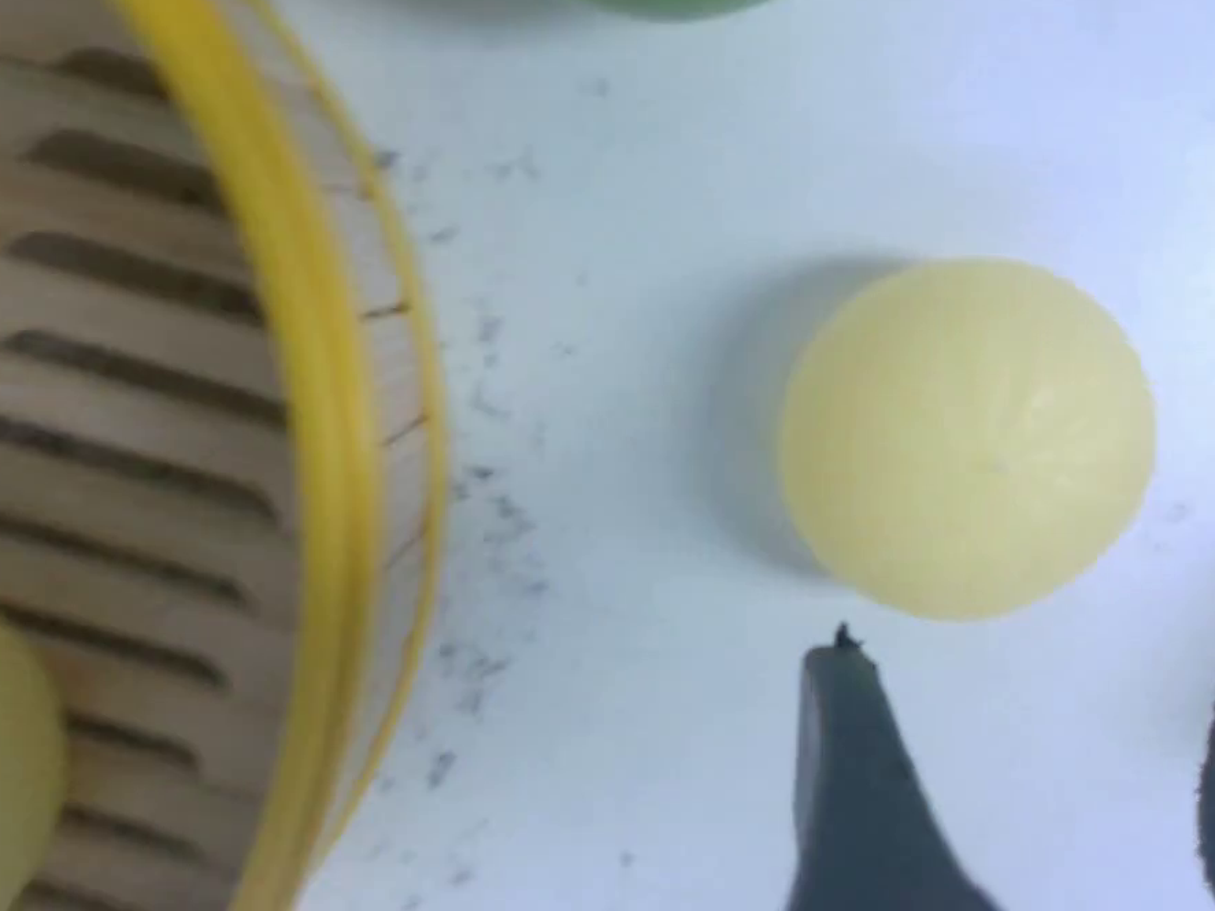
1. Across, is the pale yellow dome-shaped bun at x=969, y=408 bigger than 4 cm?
yes
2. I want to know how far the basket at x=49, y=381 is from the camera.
Roughly 193 mm.
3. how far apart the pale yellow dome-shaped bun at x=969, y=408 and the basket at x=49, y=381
It's about 137 mm.
